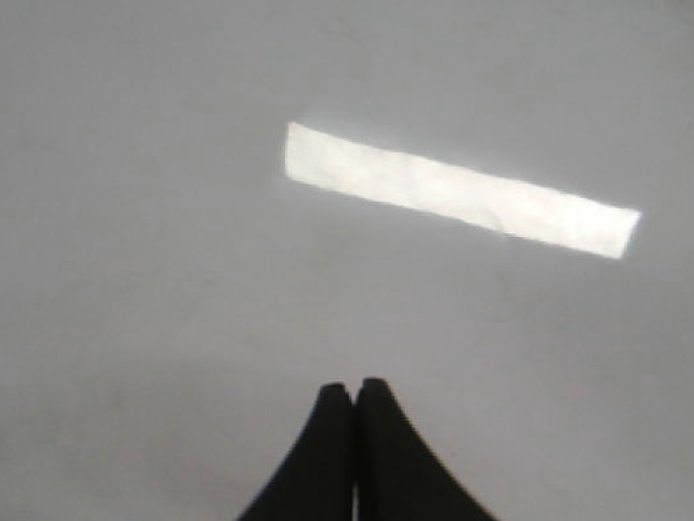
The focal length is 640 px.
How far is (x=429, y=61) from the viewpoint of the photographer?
245mm

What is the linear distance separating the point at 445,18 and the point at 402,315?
12.5 centimetres

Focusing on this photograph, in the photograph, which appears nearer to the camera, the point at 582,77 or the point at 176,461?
the point at 176,461

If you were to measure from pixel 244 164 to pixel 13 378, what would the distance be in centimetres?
10.1

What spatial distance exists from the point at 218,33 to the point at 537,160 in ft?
0.427

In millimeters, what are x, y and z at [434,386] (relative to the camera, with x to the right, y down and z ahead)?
(28, 40, 202)

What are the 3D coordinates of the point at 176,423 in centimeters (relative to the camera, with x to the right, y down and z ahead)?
(-5.2, 5.0, 19.7)

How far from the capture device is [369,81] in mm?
241

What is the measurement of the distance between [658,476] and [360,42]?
0.182 m

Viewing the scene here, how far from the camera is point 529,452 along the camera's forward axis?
0.196m

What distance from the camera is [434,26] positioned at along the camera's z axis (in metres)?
0.252

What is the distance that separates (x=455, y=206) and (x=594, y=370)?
71mm

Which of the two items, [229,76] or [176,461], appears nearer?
[176,461]

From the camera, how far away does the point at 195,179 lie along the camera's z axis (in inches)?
8.86

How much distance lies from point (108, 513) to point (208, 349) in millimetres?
55

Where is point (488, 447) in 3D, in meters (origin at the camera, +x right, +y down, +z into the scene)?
(0.044, 0.057, 0.197)

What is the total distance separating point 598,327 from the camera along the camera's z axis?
20.9 centimetres

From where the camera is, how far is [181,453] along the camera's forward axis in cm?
19.5

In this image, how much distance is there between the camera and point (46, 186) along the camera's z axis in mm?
223

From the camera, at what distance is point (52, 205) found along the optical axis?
221 mm
